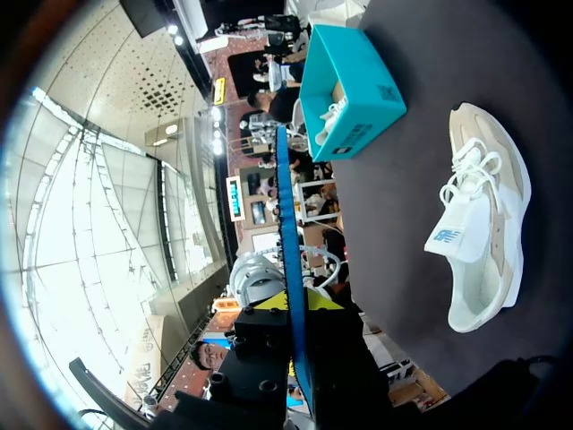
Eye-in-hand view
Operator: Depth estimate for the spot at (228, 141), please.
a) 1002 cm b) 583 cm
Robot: b
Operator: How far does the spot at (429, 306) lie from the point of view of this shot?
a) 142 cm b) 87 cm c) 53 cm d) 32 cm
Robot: d
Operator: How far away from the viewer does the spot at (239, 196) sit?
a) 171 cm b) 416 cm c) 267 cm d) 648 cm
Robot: d
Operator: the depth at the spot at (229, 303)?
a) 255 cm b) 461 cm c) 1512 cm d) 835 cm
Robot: b
